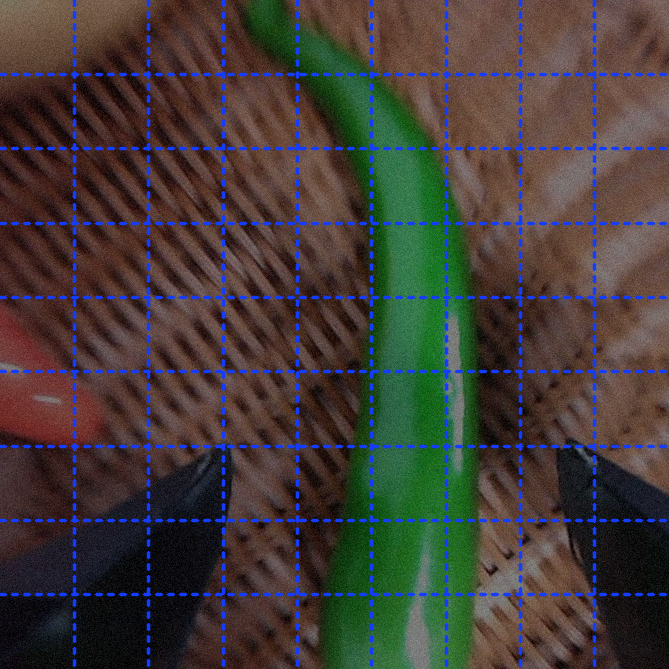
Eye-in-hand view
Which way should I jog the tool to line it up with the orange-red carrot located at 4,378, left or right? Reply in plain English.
To bring the tool in line with the orange-red carrot located at 4,378, nudge it left.
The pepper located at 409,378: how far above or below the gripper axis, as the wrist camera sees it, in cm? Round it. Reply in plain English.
The TCP, moving up or down in the tool frame to center on the pepper located at 409,378, needs to go 2 centimeters up.
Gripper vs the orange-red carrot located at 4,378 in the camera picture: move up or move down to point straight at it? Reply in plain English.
In image space, the end effector points at the orange-red carrot located at 4,378 after moving up.
